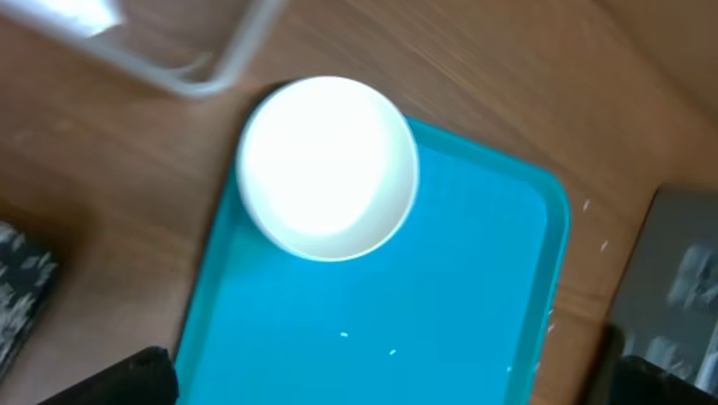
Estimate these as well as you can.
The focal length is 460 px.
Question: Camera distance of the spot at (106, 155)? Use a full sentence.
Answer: The range from the camera to the spot at (106, 155) is 30.2 cm.

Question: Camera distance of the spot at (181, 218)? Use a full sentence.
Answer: The range from the camera to the spot at (181, 218) is 31.9 cm.

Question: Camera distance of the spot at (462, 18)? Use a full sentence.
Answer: The range from the camera to the spot at (462, 18) is 38.7 cm.

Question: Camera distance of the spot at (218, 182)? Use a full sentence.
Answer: The range from the camera to the spot at (218, 182) is 32.6 cm.

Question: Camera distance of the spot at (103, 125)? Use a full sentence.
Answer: The range from the camera to the spot at (103, 125) is 30.1 cm.

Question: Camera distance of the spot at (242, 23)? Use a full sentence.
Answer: The range from the camera to the spot at (242, 23) is 32.4 cm.

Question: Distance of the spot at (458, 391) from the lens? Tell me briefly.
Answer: The depth at the spot at (458, 391) is 40.0 cm.

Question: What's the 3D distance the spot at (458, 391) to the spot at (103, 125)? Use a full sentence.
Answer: The spot at (458, 391) and the spot at (103, 125) sit about 34.7 cm from each other.

